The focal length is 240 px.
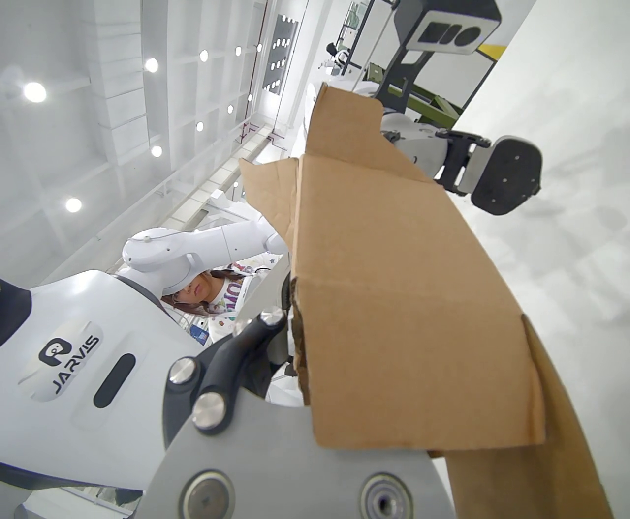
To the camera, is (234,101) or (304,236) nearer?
(304,236)

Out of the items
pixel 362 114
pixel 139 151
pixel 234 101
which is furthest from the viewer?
pixel 234 101

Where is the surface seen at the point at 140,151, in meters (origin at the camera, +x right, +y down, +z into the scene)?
(-3.206, -1.709, 4.228)

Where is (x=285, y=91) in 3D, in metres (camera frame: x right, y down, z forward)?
(-0.656, -3.767, 5.757)

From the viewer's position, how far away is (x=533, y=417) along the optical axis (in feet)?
0.191

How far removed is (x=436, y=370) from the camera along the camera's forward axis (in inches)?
2.40

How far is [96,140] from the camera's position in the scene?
11.777 ft

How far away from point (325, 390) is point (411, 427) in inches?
0.90

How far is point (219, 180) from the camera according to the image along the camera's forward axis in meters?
6.030

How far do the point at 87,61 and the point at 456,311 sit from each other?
5175 millimetres

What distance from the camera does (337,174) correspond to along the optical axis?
10.8 cm

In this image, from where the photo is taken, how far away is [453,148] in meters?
0.192

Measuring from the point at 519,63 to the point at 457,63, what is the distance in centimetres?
105.3

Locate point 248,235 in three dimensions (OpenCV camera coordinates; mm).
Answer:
(-139, -18, 510)

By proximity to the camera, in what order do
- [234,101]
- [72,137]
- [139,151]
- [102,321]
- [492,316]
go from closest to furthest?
[492,316] < [102,321] < [72,137] < [139,151] < [234,101]

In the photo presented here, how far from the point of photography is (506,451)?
0.062 m

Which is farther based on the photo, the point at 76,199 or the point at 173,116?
the point at 173,116

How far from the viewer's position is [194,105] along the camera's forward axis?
477.1 centimetres

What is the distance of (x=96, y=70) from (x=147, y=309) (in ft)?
15.970

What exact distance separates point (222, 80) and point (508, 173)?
6.562 m

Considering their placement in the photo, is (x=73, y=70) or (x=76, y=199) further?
(x=76, y=199)

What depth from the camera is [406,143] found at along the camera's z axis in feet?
0.625

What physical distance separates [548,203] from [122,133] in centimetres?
533.3
